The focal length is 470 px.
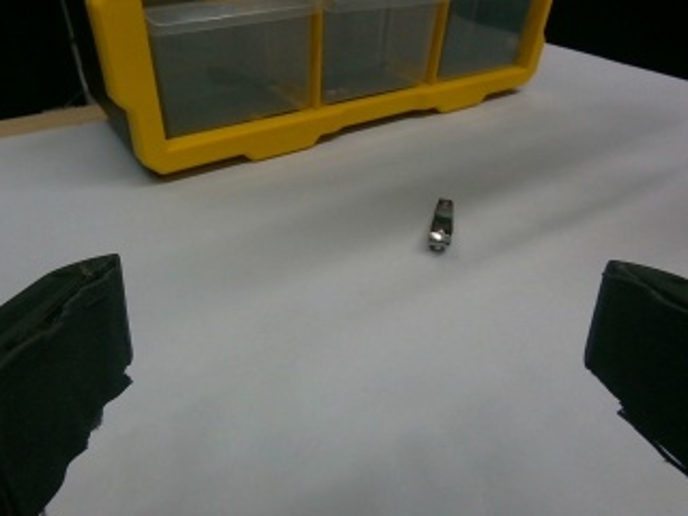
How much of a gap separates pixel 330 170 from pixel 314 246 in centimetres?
9.0

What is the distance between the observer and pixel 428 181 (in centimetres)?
33.0

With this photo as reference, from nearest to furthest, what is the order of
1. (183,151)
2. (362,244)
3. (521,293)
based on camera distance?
(521,293)
(362,244)
(183,151)

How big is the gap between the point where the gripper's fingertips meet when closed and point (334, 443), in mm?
83

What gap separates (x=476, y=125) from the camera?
1.356 ft

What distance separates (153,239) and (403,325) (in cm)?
14.5

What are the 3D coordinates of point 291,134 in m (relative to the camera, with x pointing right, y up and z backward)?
(-0.039, 0.091, -0.341)

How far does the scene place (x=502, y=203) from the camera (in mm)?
312

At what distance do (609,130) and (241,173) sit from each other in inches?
12.78

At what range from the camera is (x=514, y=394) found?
19.4 centimetres

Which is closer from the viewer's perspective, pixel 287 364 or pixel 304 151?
pixel 287 364

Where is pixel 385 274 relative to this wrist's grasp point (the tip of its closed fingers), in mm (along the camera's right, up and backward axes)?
(19, -1, -134)

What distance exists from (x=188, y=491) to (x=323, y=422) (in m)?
0.053

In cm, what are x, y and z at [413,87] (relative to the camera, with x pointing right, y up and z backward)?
(6.0, 14.8, -40.8)

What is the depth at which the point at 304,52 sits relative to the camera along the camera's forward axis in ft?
1.066

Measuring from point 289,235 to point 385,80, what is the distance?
0.188m

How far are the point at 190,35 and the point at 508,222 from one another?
22.5 cm

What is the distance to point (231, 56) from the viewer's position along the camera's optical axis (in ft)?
0.974

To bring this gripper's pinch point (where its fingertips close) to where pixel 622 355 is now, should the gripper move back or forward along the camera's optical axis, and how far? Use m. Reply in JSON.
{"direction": "back", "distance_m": 0.029}

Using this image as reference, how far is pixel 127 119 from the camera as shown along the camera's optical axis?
279 mm

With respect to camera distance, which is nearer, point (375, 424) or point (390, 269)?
point (375, 424)

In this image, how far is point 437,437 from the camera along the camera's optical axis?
0.176m

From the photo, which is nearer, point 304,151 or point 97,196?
point 97,196

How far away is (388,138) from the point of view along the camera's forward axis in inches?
15.03

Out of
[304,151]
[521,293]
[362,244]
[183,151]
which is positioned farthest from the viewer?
[304,151]

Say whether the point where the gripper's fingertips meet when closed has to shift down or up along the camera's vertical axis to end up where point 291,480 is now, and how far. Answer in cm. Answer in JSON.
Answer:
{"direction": "down", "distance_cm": 6.8}

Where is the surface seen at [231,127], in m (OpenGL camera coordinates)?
(-0.079, 0.091, -0.321)
